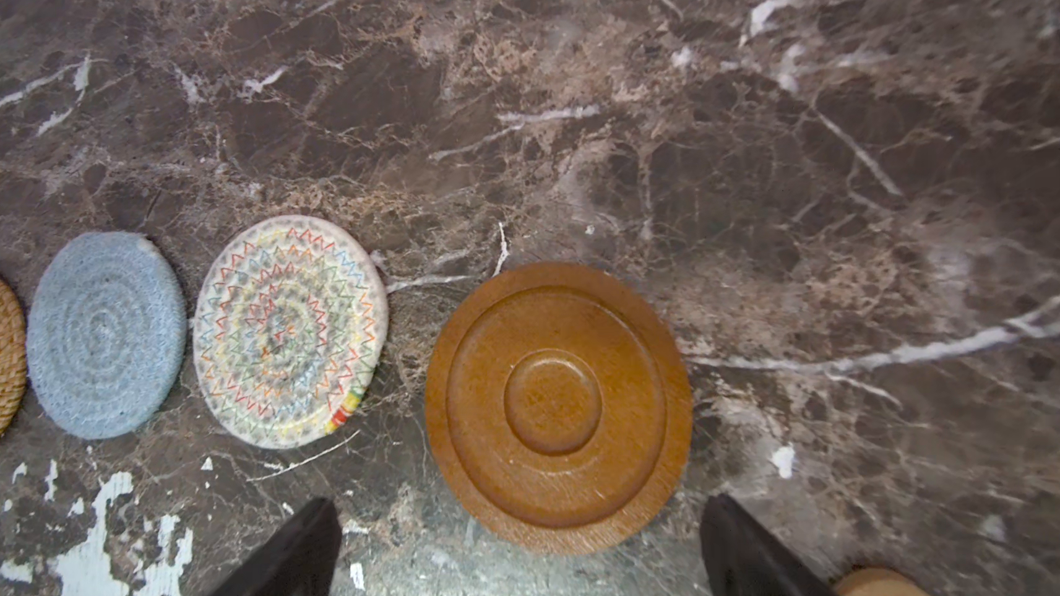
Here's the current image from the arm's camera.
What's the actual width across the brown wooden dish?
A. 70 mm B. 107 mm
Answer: B
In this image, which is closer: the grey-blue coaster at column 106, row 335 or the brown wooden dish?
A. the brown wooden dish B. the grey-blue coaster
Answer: A
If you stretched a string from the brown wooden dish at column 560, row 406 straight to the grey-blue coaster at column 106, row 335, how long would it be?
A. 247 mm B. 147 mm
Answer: A
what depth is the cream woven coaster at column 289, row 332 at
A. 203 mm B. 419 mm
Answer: A
